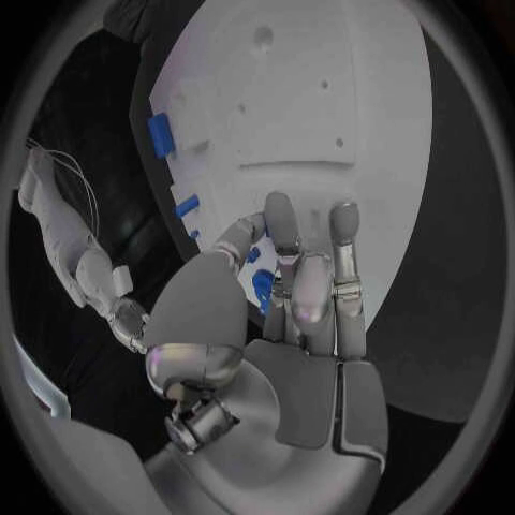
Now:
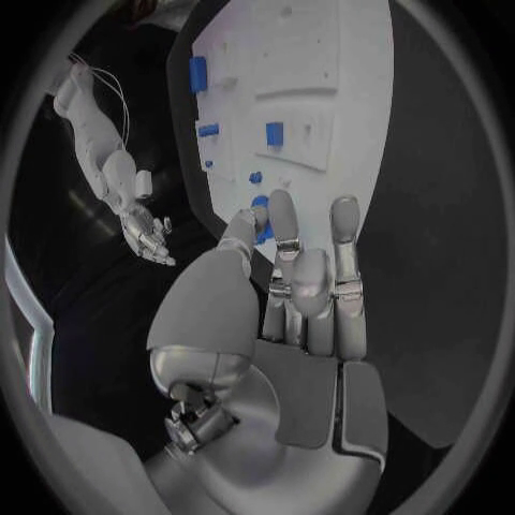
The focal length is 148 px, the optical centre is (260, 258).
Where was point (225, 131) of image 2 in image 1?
[207, 204]
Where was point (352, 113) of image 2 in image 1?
[377, 188]
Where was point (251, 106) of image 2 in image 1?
[234, 177]
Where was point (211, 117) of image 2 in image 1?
[187, 187]
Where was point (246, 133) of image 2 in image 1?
[232, 208]
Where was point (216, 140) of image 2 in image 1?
[198, 213]
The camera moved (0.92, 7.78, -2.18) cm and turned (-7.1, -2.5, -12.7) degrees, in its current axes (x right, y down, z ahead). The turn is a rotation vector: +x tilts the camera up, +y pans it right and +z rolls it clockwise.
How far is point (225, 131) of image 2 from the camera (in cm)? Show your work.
Match in image 1: (207, 204)
Lens distortion: too large to triangulate
Depth by eye ≈ 23.0 cm
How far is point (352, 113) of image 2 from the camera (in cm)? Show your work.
Match in image 1: (377, 188)
Lens distortion: too large to triangulate
Depth by eye ≈ 9.5 cm
